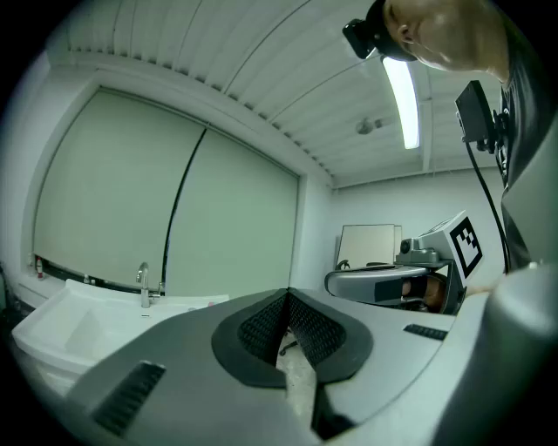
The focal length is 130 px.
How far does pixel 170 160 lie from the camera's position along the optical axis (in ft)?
3.585

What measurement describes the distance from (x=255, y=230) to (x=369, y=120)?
1.942 meters

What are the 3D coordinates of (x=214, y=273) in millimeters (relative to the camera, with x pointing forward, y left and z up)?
(1422, 821, -611)

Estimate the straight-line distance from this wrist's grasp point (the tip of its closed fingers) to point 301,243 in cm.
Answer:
207.9

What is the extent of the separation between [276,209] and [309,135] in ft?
4.178

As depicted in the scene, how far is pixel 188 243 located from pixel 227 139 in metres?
1.417

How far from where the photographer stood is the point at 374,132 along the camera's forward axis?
4.584 ft

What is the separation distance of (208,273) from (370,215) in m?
2.770

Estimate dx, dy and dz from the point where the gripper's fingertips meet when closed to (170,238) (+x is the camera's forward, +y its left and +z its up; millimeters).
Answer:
(1009, 1179, -103)

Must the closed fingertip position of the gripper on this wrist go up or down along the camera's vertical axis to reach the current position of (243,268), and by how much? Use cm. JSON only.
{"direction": "down", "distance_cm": 56.1}

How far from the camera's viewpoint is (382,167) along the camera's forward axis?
2.035 metres

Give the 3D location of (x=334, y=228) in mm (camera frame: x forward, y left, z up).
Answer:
(2734, -1098, -117)

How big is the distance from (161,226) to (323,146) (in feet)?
8.123

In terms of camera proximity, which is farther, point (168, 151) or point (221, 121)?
point (221, 121)

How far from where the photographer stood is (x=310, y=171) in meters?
2.347

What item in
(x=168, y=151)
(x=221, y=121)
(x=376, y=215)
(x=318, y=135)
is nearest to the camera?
(x=168, y=151)

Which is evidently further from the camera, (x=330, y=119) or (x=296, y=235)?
(x=296, y=235)

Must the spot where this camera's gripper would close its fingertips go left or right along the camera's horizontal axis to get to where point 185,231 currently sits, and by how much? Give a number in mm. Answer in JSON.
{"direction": "left", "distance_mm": 1061}

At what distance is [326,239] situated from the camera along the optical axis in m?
2.675

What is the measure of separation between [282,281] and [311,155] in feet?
7.567

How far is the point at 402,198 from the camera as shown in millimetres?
1847

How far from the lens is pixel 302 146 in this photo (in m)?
2.049

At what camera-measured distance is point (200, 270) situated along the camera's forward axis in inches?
51.83

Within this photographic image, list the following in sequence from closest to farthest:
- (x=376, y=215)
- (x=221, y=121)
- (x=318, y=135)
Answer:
(x=221, y=121), (x=318, y=135), (x=376, y=215)

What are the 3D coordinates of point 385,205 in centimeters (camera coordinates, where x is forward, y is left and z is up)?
(205.6, -187.8, 33.3)

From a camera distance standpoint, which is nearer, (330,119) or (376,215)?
(330,119)

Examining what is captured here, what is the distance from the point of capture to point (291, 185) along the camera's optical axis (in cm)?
234.6
